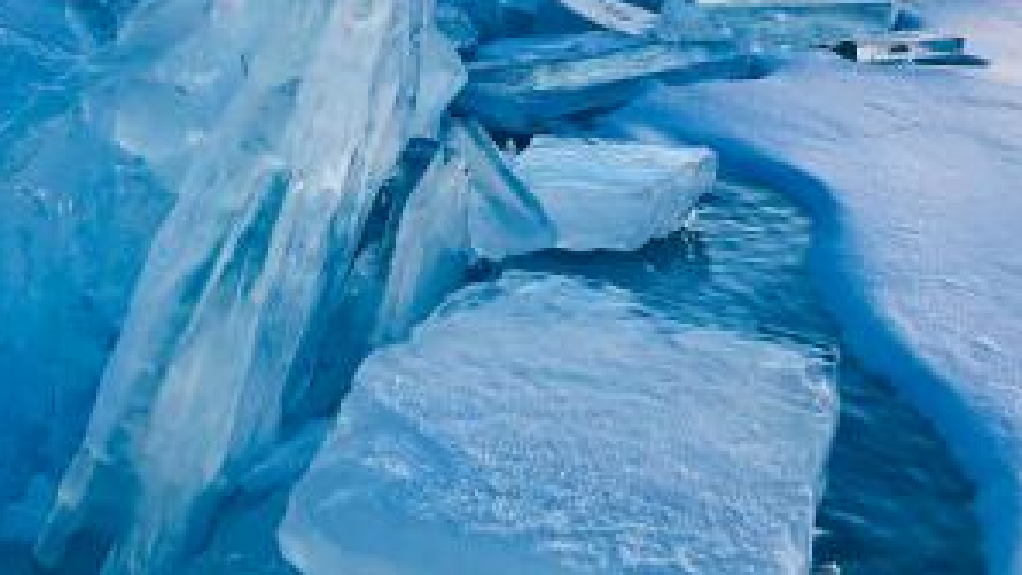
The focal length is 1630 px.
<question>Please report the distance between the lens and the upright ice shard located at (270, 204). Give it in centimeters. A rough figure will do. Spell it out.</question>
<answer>One hundred eighty-eight centimetres.</answer>
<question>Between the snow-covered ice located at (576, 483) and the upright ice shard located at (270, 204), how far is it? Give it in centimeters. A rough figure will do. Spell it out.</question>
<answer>Forty-seven centimetres.</answer>
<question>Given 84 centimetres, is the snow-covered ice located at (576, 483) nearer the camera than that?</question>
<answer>No.</answer>
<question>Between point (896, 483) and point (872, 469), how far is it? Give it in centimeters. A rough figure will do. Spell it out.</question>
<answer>Four centimetres.</answer>
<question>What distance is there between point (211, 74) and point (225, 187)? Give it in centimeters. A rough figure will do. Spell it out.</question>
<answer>Forty centimetres.</answer>
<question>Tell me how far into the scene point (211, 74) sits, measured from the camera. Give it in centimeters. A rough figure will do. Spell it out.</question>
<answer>Two hundred nineteen centimetres.</answer>
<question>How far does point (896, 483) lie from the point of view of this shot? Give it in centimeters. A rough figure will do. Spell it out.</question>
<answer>Two hundred ten centimetres.</answer>
